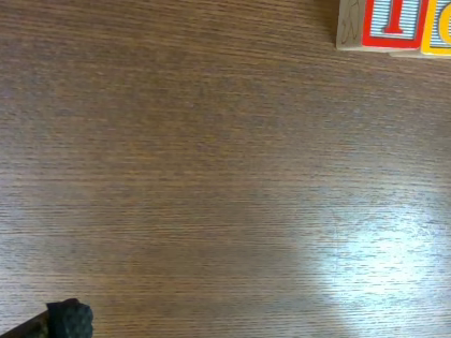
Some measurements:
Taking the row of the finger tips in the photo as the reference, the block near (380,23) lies above it.
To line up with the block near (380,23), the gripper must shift right.
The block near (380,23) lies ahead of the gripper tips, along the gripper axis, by 0.103m.
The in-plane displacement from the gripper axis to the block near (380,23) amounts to 0.054m to the right and 0.073m up.
